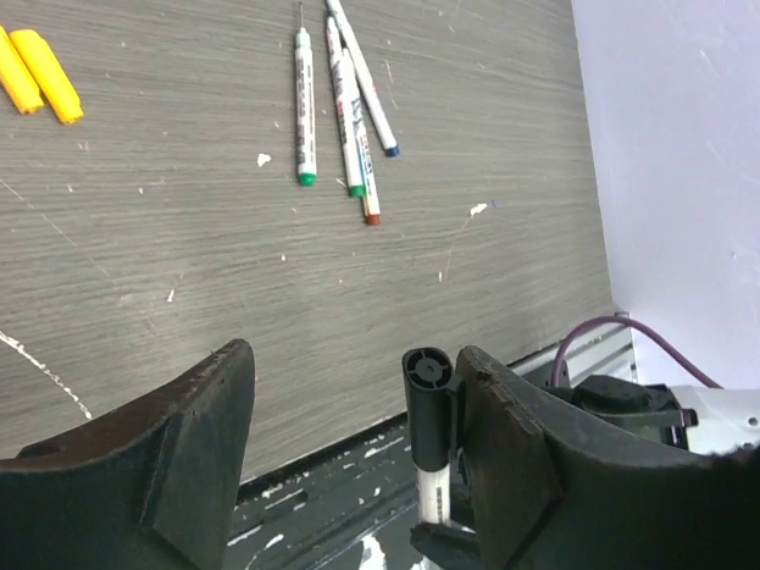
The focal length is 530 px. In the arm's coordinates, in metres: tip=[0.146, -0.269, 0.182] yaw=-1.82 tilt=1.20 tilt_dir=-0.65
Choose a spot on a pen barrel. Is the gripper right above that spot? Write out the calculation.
Pen barrel: pixel (29, 43)
Where the gripper would land: (353, 359)
Offset right in the image ≈ -0.059 m
Offset up in the image ≈ 0.145 m
Image right, in the arm's axes = (cos(yaw), sin(yaw)) = (cos(-1.82), sin(-1.82)) = (-0.247, -0.969)
Image up, in the arm's axes = (-sin(yaw), cos(yaw)) = (0.969, -0.247)
Move = offset right · image right + offset up · image up = -0.059 · (-0.247, -0.969) + 0.145 · (0.969, -0.247) = (0.155, 0.021) m
New position = tip + move = (0.146, -0.269) + (0.155, 0.021) = (0.301, -0.248) m
Distance to move = √(0.155² + 0.021²) = 0.156 m
Lined up (within 0.02 m)? 0.156 ≥ 0.02, so no
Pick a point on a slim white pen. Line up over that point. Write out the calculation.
Slim white pen: pixel (375, 110)
Where the gripper would land: (353, 359)
Offset right in the image ≈ 0.163 m
Offset up in the image ≈ 0.194 m
Image right, in the arm's axes = (cos(yaw), sin(yaw)) = (cos(-1.82), sin(-1.82)) = (-0.247, -0.969)
Image up, in the arm's axes = (-sin(yaw), cos(yaw)) = (0.969, -0.247)
Move = offset right · image right + offset up · image up = 0.163 · (-0.247, -0.969) + 0.194 · (0.969, -0.247) = (0.148, -0.206) m
New position = tip + move = (0.146, -0.269) + (0.148, -0.206) = (0.294, -0.475) m
Distance to move = √(0.148² + (-0.206)²) = 0.254 m
Lined up before the move (within 0.02 m)? 0.254 ≥ 0.02, so no
